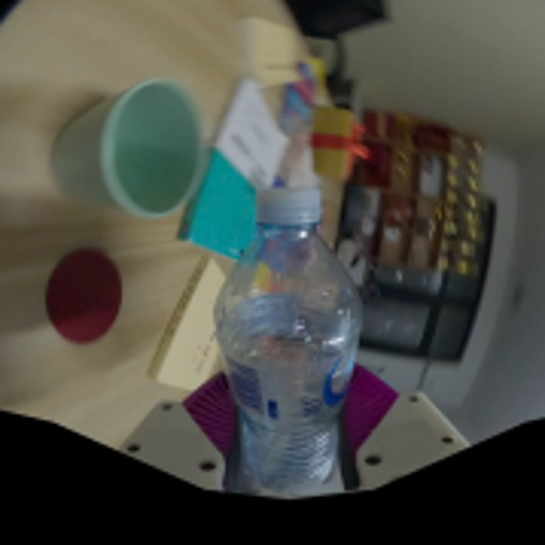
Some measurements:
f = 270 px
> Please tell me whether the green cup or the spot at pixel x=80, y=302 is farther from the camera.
The spot at pixel x=80, y=302
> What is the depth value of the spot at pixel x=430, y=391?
323 cm
